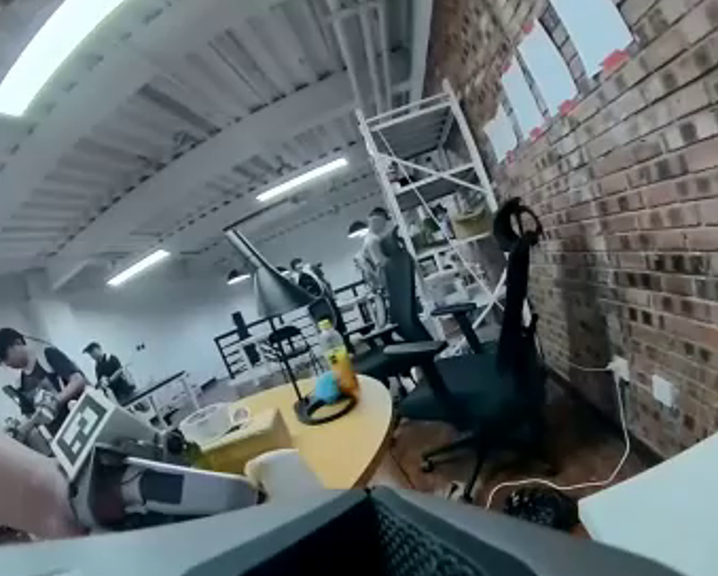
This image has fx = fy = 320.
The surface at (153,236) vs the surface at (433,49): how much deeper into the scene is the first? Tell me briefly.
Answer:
2.51m, approximately.
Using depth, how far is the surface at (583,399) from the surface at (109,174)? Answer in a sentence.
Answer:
It comes to 4.60m.
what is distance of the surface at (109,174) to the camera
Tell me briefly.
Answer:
2.97m from the camera.
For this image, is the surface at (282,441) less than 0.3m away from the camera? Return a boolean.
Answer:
false
